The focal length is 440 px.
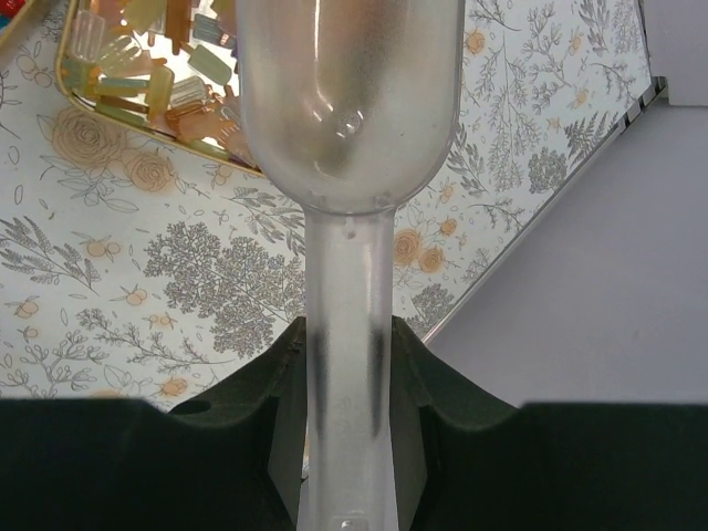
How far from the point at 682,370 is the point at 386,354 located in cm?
38.2

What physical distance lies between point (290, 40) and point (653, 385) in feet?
1.42

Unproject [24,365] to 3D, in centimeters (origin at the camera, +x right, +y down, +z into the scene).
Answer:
(-24.1, 7.0, 31.4)

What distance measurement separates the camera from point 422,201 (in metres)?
0.42

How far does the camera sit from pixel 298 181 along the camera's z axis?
0.10m

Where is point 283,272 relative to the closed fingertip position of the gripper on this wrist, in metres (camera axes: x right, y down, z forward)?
(-0.061, -0.017, 0.235)

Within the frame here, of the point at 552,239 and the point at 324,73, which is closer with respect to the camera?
the point at 324,73

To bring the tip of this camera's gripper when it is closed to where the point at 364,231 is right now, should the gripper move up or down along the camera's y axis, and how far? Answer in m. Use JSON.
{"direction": "up", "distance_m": 0.029}

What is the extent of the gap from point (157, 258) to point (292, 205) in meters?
0.11

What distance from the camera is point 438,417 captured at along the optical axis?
65 mm

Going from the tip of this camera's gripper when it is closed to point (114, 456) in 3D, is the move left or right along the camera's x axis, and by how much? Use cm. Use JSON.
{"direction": "left", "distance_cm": 1.6}

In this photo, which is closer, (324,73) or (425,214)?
(324,73)

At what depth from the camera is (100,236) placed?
0.999 ft

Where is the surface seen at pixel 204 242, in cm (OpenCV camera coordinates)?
(-11.8, -2.2, 34.1)

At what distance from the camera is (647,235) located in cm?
46.7

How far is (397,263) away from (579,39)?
0.29 metres

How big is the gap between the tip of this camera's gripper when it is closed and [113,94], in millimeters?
226

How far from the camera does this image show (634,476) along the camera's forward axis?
3.1cm

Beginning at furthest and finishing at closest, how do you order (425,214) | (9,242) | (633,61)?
(633,61), (425,214), (9,242)

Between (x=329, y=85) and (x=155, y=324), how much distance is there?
0.31 meters

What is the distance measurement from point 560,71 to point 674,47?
0.17 meters

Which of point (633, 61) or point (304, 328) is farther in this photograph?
point (633, 61)

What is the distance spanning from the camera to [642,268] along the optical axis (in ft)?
1.48

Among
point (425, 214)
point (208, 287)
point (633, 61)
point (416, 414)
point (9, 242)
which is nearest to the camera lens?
point (416, 414)

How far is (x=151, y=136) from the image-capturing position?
0.28 metres

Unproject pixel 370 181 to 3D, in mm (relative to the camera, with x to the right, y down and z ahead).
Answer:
(4, -21, 103)

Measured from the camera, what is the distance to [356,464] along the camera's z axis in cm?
13.0
